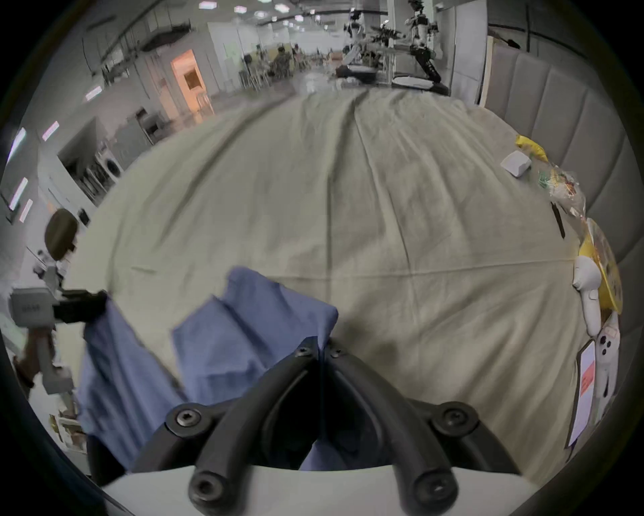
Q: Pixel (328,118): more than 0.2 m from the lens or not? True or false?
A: True
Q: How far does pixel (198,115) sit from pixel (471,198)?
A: About 5.78 m
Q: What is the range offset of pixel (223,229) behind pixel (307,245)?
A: About 0.03 m
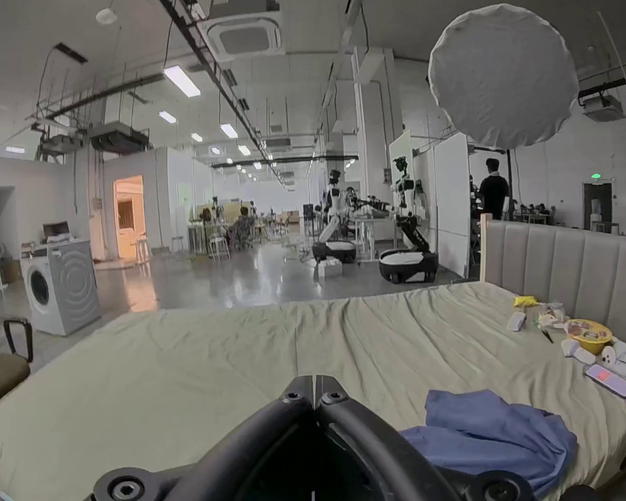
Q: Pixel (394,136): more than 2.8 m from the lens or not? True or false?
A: True
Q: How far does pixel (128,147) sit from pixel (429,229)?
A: About 7.45 m
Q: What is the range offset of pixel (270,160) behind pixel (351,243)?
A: About 2.86 m
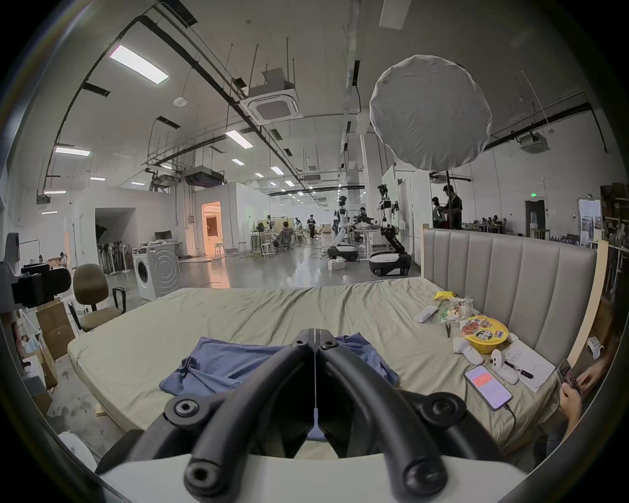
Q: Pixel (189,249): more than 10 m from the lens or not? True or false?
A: False
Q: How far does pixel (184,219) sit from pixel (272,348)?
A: About 8.13 m
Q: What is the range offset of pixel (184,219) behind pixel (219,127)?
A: About 1.22 m
